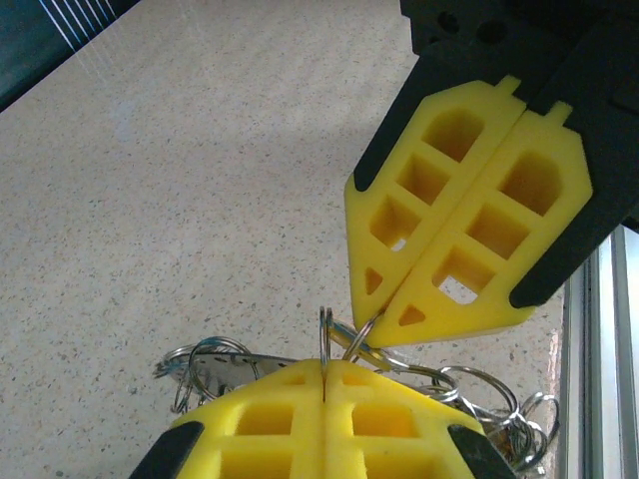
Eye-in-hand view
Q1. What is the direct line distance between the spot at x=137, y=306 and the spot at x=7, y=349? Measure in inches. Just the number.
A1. 4.3

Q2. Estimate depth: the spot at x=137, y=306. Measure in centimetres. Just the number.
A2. 32.6

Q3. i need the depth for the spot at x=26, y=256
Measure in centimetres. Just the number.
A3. 37.4

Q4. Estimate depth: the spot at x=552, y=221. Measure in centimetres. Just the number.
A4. 7.4

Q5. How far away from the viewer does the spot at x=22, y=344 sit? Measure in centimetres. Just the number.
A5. 31.9

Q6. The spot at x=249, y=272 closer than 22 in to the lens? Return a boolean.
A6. true

